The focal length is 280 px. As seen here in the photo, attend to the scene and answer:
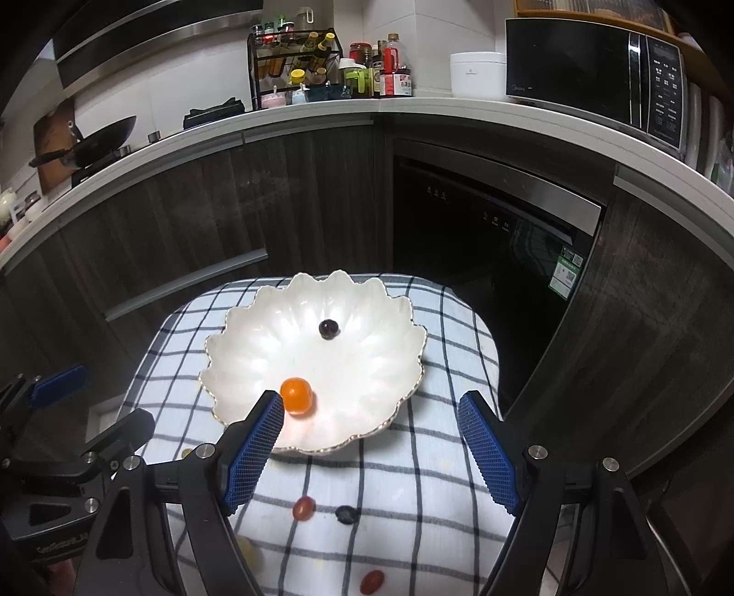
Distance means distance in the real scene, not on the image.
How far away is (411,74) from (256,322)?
87.2 cm

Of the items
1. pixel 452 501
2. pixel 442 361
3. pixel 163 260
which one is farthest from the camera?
pixel 163 260

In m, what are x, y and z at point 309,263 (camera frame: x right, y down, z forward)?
(-0.196, -0.165, 0.872)

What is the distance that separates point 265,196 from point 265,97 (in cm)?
40.7

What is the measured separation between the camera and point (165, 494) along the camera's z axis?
0.052 meters

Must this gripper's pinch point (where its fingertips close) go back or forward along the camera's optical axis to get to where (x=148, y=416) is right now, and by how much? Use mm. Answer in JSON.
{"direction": "back", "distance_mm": 24}

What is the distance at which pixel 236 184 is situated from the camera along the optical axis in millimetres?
615

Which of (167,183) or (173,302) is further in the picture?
(173,302)

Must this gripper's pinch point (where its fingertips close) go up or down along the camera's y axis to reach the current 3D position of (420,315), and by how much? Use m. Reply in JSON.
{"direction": "up", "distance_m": 0.037}

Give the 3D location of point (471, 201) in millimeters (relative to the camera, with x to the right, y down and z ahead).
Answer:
(210, -241, 534)

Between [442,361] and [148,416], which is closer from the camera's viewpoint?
[148,416]

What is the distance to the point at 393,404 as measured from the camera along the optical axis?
0.292 m

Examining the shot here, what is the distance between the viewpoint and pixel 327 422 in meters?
0.316

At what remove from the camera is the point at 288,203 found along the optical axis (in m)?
0.720

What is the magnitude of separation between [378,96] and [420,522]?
105.8 centimetres

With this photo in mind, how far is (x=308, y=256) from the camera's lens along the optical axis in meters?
0.853

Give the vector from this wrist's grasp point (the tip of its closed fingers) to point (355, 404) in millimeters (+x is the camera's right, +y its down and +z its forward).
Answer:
(-21, 72, 206)

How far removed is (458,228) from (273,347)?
471mm

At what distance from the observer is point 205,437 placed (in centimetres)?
29.9

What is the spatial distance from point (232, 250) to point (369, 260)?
46.1 cm

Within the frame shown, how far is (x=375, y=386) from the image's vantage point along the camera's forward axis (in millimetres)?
354

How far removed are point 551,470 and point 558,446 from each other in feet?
2.017

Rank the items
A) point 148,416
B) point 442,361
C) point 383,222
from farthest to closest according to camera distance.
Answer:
point 383,222 > point 442,361 > point 148,416

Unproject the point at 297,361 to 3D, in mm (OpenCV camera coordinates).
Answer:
(-105, 66, 390)

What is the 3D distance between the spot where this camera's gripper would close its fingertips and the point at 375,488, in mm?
195

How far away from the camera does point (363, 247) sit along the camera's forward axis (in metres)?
0.930
